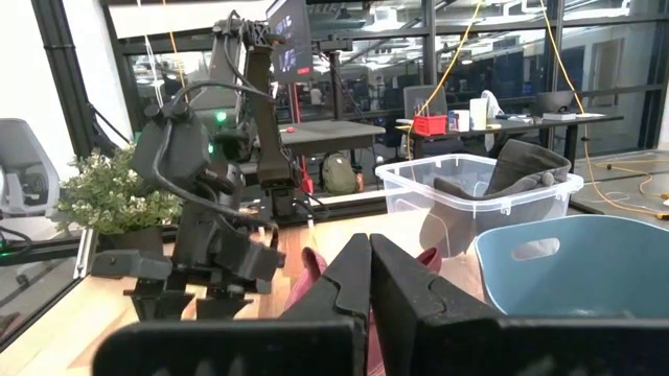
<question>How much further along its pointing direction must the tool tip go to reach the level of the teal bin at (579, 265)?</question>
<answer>0.231 metres</answer>
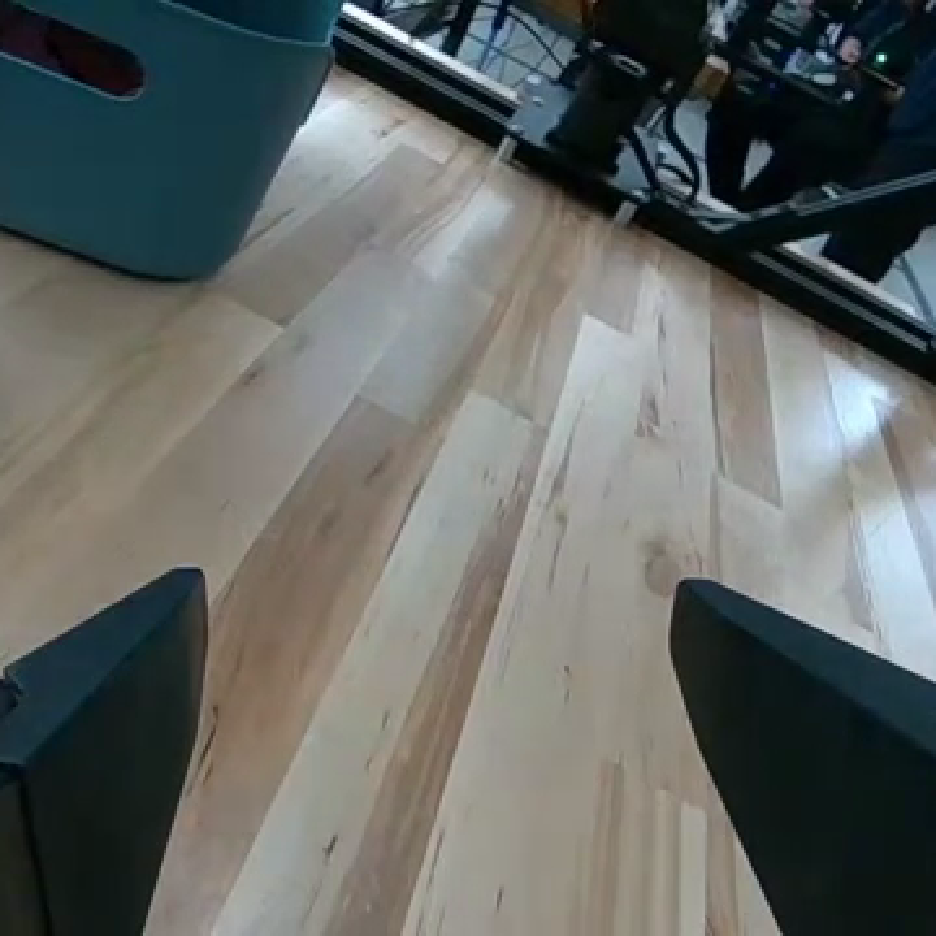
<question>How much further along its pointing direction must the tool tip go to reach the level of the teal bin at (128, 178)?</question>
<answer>0.261 metres</answer>
